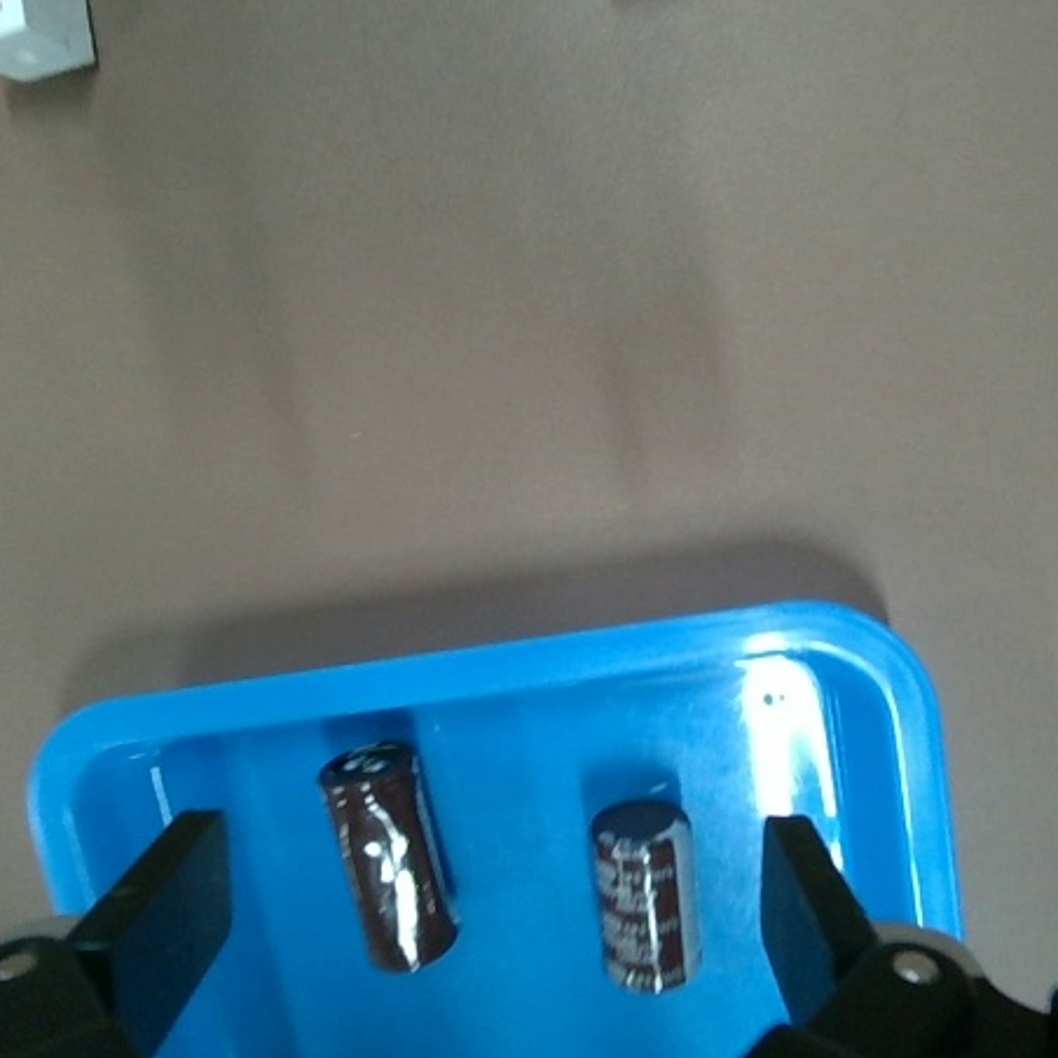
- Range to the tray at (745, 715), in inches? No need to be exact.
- 11 in
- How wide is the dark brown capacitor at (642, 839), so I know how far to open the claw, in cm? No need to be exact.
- 3 cm
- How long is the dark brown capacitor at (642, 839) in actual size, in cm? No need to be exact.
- 5 cm
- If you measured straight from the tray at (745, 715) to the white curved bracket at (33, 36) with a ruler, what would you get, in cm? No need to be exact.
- 27 cm
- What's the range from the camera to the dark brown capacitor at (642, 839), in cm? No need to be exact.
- 26 cm
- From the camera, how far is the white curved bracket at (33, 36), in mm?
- 239 mm
